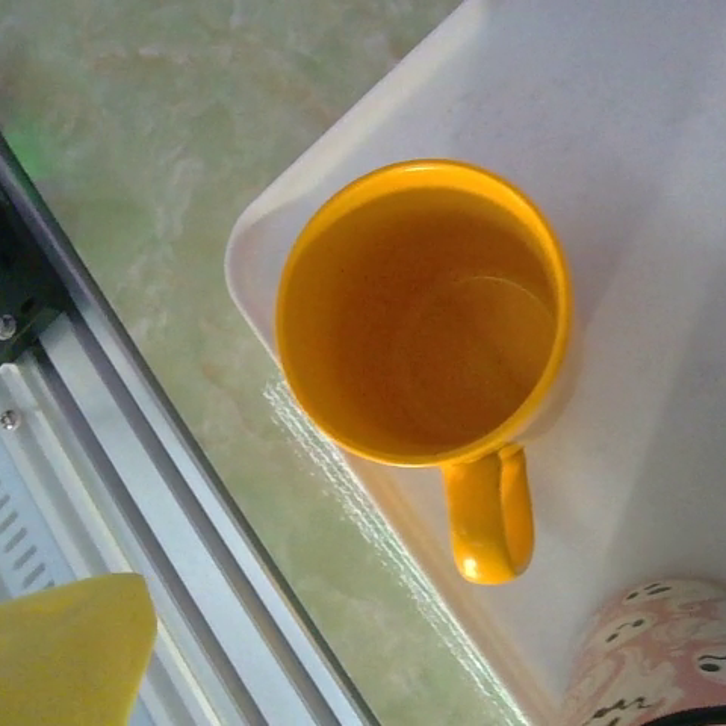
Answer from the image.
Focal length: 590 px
[request] Looking at a transparency of this image from the side where it reads correctly, is the white tray seen at (713, 152) to the right or left?
[reply] Right.
[request] Would the white tray seen at (713, 152) be right of centre in a horizontally flipped copy of this image?
[reply] No.
